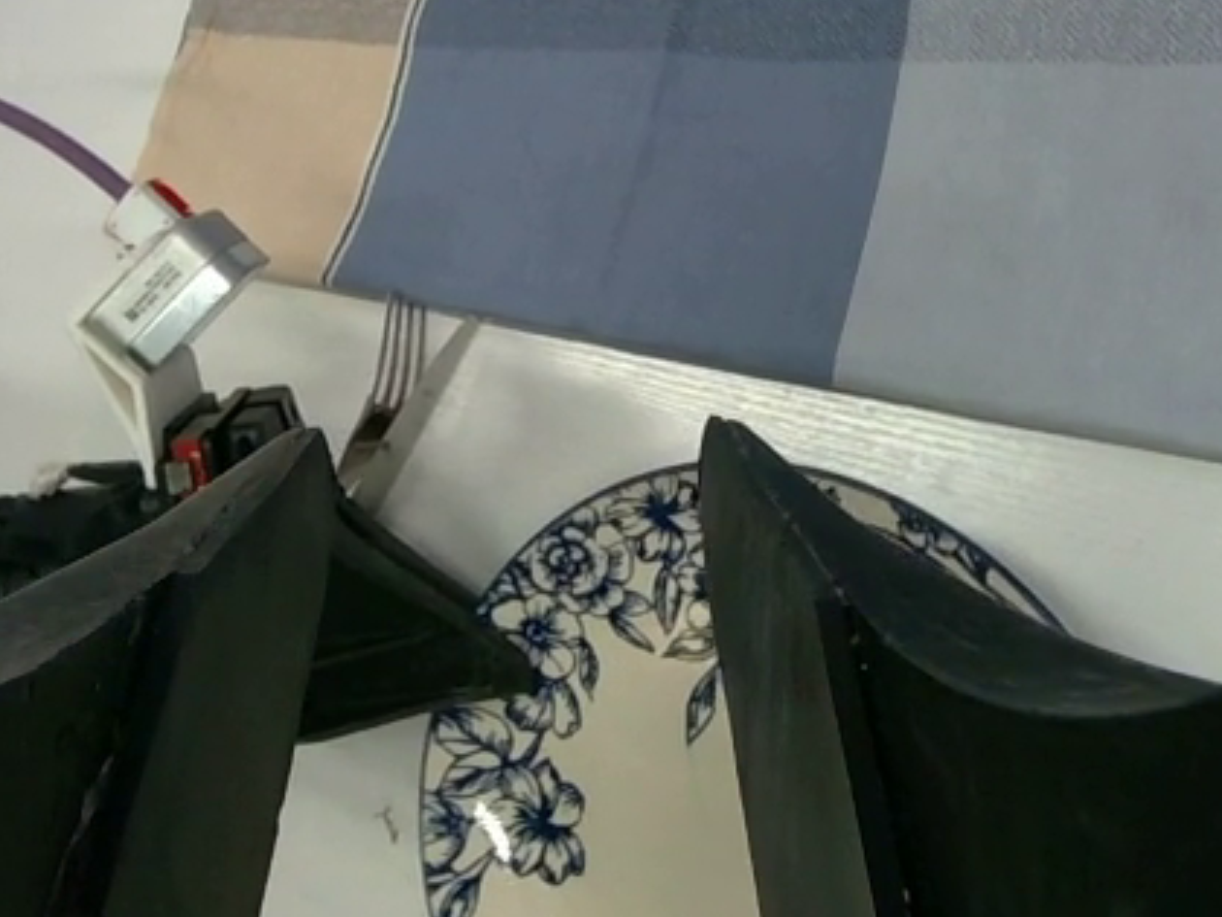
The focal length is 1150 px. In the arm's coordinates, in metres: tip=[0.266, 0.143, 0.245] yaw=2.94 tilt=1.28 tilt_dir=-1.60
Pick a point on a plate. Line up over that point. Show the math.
Plate: at (586, 863)
Spot straight below the gripper: (931, 596)
Offset right in the picture ≈ -0.113 m
Offset up in the picture ≈ -0.073 m
Picture right, in the arm's axes = (cos(yaw), sin(yaw)) = (cos(2.94), sin(2.94)) = (-0.980, 0.200)
Picture up, in the arm's axes = (-sin(yaw), cos(yaw)) = (-0.200, -0.980)
Move = offset right × picture right + offset up × picture up = -0.113 × (-0.980, 0.200) + (-0.073) × (-0.200, -0.980) = (0.125, 0.049) m
Target = tip + move = (0.266, 0.143) + (0.125, 0.049) = (0.391, 0.192) m
Length of the move = √(0.125² + 0.049²) = 0.134 m
Lined up to begin with (within 0.02 m)? 0.134 ≥ 0.02, so no
